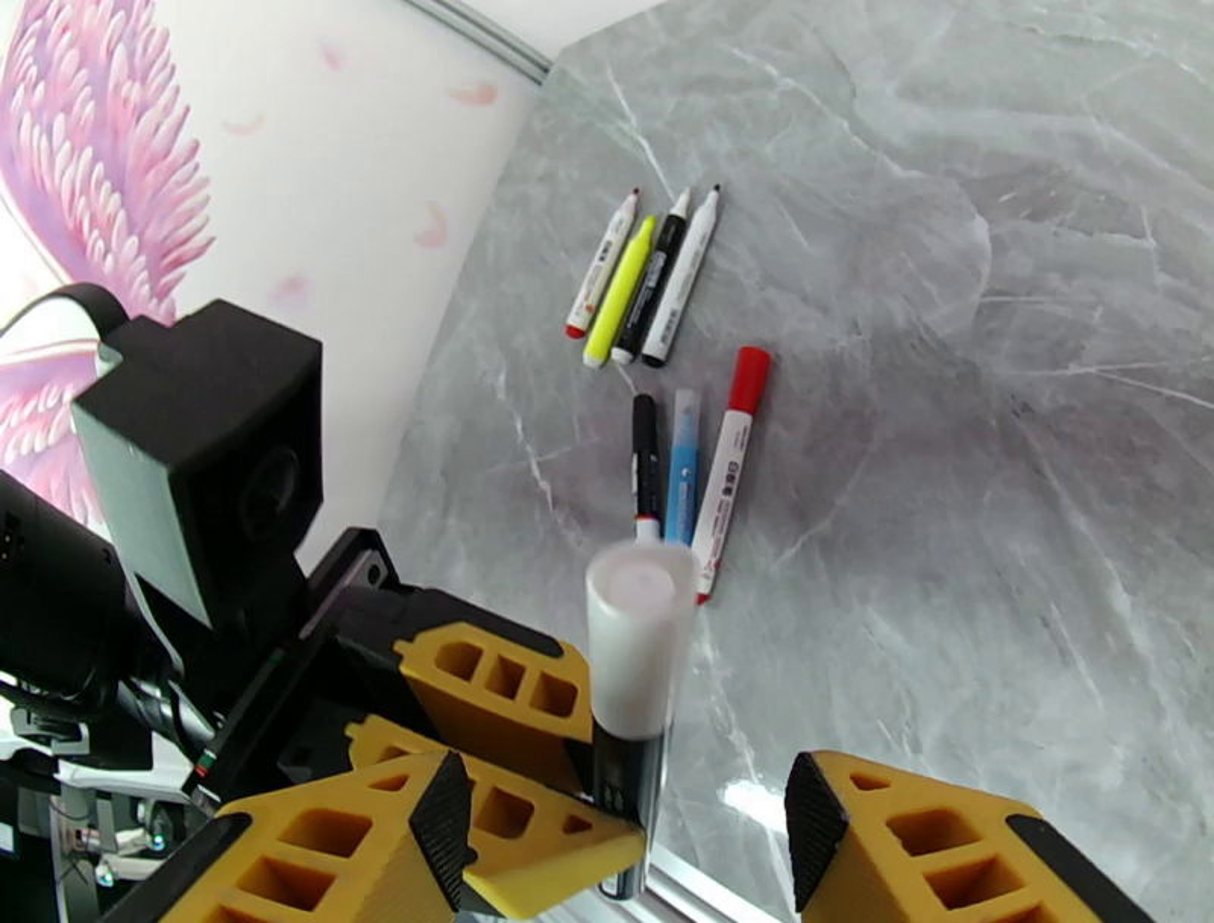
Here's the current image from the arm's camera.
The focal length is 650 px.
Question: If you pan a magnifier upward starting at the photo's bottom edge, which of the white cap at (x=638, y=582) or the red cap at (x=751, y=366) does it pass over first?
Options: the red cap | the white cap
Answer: the white cap

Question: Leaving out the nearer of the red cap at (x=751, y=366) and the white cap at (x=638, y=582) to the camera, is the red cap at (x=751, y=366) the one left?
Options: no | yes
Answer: yes

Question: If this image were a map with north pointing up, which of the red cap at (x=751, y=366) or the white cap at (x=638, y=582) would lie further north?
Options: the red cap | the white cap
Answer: the red cap

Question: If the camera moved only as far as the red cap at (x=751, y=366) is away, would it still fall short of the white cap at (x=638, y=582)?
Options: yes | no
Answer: no

